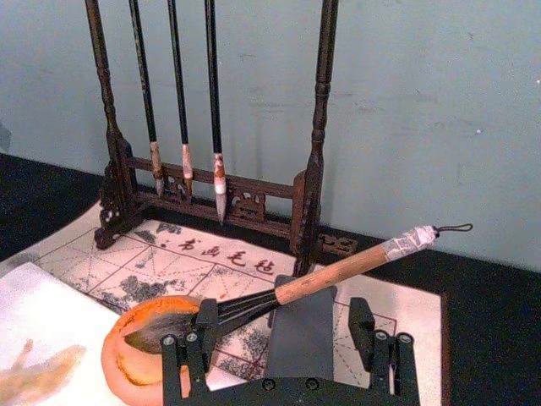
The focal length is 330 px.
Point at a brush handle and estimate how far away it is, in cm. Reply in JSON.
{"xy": [418, 238], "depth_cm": 21.0}
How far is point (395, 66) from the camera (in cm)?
36.1
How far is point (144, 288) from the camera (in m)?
0.36
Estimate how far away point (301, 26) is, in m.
0.38
